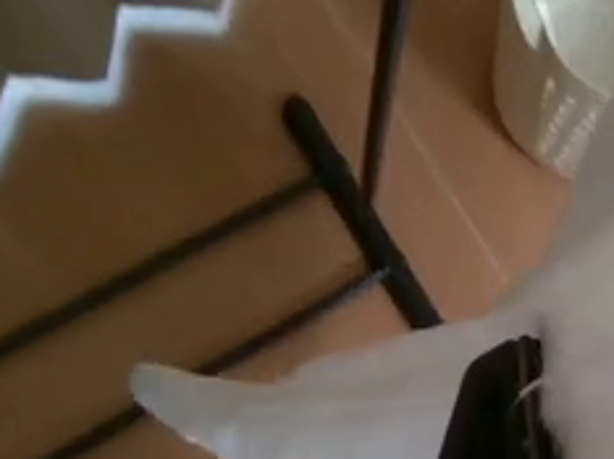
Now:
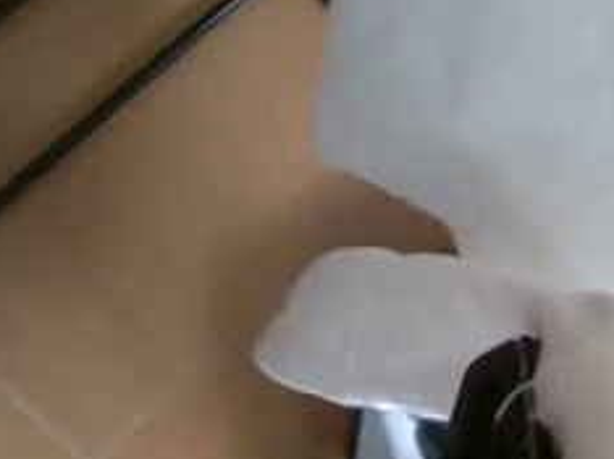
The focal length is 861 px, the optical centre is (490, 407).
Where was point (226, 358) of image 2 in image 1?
out of view
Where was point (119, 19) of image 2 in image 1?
[217, 312]
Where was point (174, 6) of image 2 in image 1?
[270, 307]
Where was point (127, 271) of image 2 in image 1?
out of view
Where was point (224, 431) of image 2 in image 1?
out of view
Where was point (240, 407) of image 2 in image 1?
out of view
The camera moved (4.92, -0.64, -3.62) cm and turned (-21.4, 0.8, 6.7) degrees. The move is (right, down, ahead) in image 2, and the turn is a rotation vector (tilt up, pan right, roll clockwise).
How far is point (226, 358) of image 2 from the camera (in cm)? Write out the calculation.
In image 1: out of view, so can't triangulate
Depth by eye ~ 126.6 cm
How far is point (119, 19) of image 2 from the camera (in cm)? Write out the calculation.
In image 1: (217, 312)
Lens distortion: too large to triangulate
Depth by eye ~ 113.5 cm
